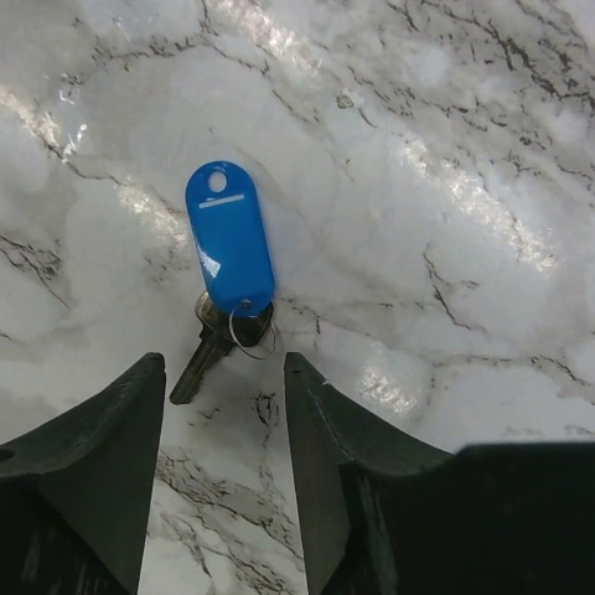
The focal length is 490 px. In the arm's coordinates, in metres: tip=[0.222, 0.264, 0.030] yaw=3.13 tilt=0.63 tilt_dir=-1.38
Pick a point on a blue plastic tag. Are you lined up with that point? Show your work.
Blue plastic tag: at (229, 248)
Spot straight below the gripper: (229, 348)
Error right in the picture: about 0.002 m
Error up in the picture: about 0.035 m
Picture right, in the arm's axes = (cos(yaw), sin(yaw)) = (cos(3.13), sin(3.13)) = (-1.000, 0.012)
Picture up, in the arm's axes = (-sin(yaw), cos(yaw)) = (-0.012, -1.000)
Move = error right * picture right + error up * picture up = 0.002 * (-1.000, 0.012) + 0.035 * (-0.012, -1.000) = (-0.002, -0.035) m
New position = tip + move = (0.222, 0.264) + (-0.002, -0.035) = (0.220, 0.229) m
Distance to move = sqrt((-0.002)^2 + (-0.035)^2) = 0.035 m
Lined up (within 0.02 m)? 0.035 >= 0.02, so no
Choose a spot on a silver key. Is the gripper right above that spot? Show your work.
Silver key: at (208, 348)
Spot straight below the gripper: (229, 348)
Error right in the picture: about -0.007 m
Error up in the picture: about 0.000 m
Picture right, in the arm's axes = (cos(yaw), sin(yaw)) = (cos(3.13), sin(3.13)) = (-1.000, 0.012)
Picture up, in the arm's axes = (-sin(yaw), cos(yaw)) = (-0.012, -1.000)
Move = error right * picture right + error up * picture up = -0.007 * (-1.000, 0.012) + 0.000 * (-0.012, -1.000) = (0.007, 0.000) m
New position = tip + move = (0.222, 0.264) + (0.007, 0.000) = (0.229, 0.264) m
Distance to move = sqrt(0.007^2 + 0.000^2) = 0.007 m
Lined up (within 0.02 m)? 0.007 < 0.02, so yes
